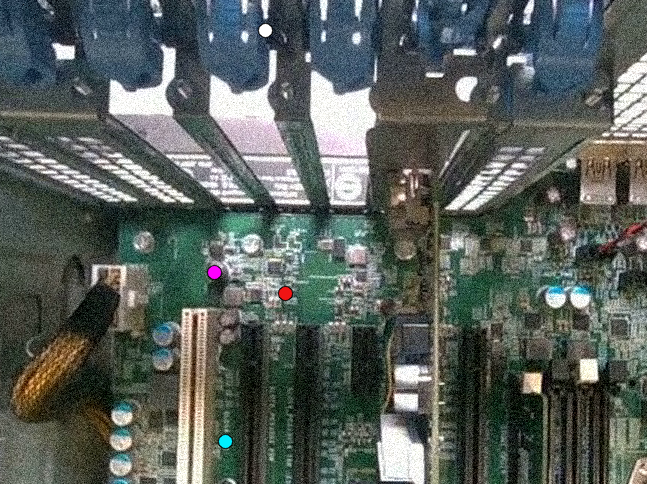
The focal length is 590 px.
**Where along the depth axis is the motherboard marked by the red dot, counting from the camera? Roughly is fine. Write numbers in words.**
two hundred twenty-four millimetres

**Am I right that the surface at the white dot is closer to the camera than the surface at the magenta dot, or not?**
yes

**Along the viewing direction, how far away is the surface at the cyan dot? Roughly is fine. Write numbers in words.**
two hundred seventeen millimetres

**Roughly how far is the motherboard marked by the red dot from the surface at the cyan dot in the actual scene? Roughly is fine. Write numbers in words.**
sixty millimetres

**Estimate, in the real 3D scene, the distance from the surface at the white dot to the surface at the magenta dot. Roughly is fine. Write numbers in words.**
one hundred seventeen millimetres

